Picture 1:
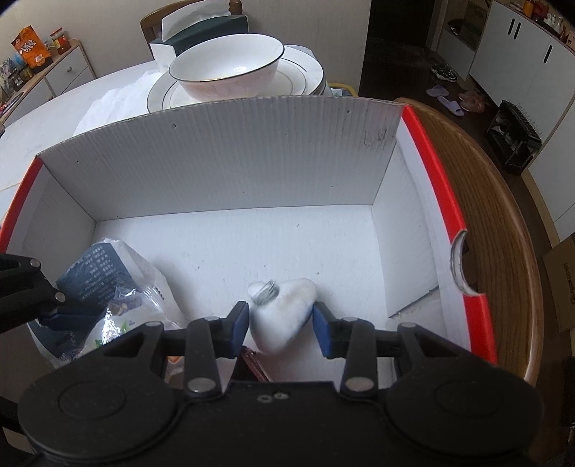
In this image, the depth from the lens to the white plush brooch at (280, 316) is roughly 13.7cm.
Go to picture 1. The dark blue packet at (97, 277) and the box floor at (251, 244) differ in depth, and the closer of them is the dark blue packet.
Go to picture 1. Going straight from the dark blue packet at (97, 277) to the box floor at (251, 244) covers 12.3cm.
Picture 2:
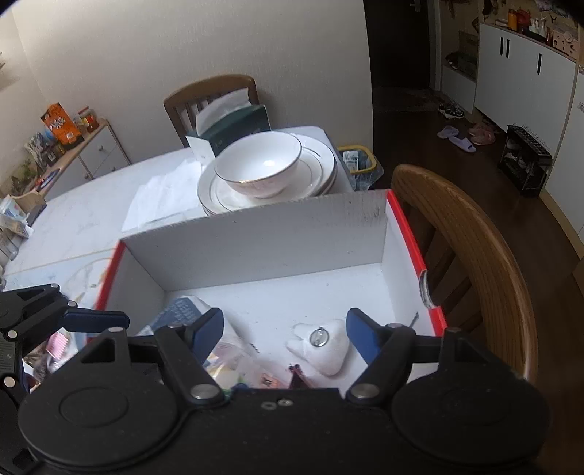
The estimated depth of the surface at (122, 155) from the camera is 121.7cm.
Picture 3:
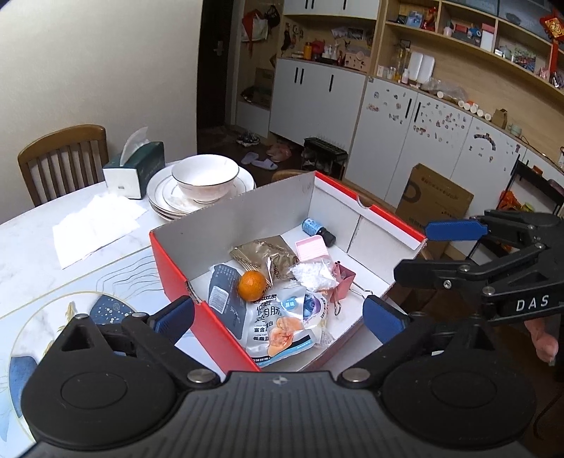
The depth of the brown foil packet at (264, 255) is 34.4cm.
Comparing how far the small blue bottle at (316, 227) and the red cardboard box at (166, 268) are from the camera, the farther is the small blue bottle.
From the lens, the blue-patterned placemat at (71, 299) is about 29.1cm away.
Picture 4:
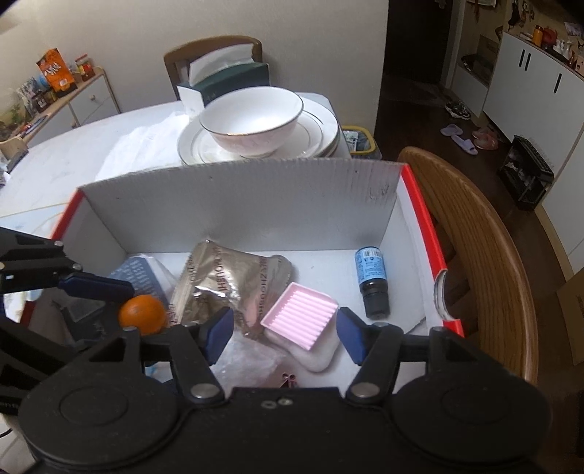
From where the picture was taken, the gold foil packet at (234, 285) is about 19.3cm away.
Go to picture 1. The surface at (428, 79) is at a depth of 166.9cm.
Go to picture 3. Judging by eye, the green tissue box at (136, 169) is 45.0cm from the camera.
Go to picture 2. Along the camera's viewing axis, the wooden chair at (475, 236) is 28.5cm out.
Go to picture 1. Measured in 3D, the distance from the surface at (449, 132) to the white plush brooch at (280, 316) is 27.7cm.
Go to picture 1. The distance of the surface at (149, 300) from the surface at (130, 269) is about 2.8cm.
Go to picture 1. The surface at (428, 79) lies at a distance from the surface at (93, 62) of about 236.3cm.
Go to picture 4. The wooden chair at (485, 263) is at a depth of 24.7cm.
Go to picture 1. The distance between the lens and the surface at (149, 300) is 15.1cm.
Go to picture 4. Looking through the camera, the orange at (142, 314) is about 17.0cm away.
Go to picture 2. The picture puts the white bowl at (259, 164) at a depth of 37.1cm.
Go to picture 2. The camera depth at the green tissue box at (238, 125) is 47.1cm.
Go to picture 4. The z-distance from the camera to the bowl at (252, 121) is 30.7cm.
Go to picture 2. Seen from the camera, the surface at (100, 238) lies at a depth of 45.5cm.
